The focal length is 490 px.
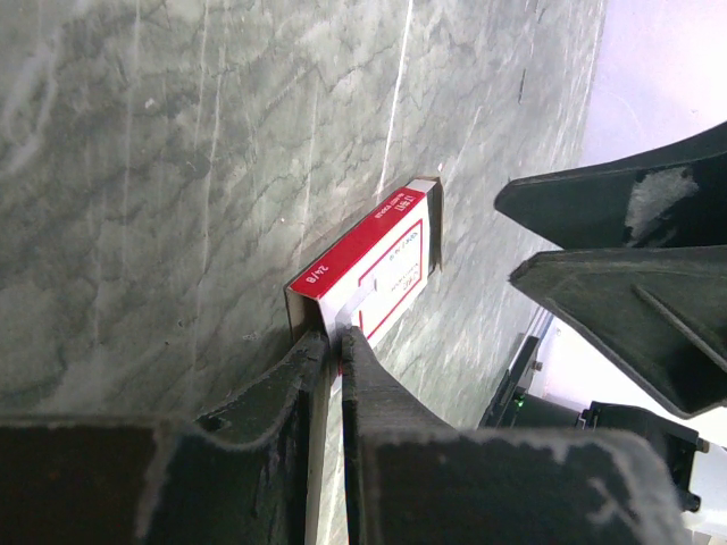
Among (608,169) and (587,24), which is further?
(587,24)

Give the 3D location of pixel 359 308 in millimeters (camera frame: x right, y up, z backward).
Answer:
(-1, -11, -149)

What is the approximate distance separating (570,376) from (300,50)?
739 mm

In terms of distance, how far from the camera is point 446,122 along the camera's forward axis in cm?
20.0

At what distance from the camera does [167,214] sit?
9.4 centimetres

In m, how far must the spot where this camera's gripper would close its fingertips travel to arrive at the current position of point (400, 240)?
0.038

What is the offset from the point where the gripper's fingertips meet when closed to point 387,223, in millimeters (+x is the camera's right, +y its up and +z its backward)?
(16, 34, -10)

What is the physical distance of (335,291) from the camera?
135 mm

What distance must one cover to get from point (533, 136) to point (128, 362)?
305 millimetres

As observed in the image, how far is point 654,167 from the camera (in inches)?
7.00

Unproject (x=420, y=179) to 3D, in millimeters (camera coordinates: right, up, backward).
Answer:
(21, 35, -185)

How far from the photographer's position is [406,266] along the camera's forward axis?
0.170m

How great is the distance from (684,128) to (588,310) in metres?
0.482

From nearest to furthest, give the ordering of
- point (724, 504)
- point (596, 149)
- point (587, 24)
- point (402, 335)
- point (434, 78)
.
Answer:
point (434, 78) → point (402, 335) → point (724, 504) → point (587, 24) → point (596, 149)

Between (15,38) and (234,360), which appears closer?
(15,38)

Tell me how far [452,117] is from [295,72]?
10.4 cm

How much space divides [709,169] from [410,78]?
11.3 cm

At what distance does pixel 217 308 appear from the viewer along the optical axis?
0.112m

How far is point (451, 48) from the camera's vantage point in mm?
187

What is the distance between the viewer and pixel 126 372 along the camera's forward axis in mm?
95

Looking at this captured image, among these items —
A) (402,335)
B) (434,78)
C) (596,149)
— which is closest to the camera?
(434,78)

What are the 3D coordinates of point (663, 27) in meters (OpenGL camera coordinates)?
(0.301, 0.245, -0.492)

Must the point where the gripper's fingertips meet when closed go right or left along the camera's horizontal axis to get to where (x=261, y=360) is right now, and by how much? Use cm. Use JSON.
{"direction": "left", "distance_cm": 1.9}

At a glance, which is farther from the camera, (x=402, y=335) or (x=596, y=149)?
(x=596, y=149)

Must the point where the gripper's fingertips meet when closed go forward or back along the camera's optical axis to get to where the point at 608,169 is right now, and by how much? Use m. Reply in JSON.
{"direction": "forward", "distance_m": 0.032}

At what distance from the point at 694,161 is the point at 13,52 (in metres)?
0.199

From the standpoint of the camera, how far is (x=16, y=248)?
0.072m
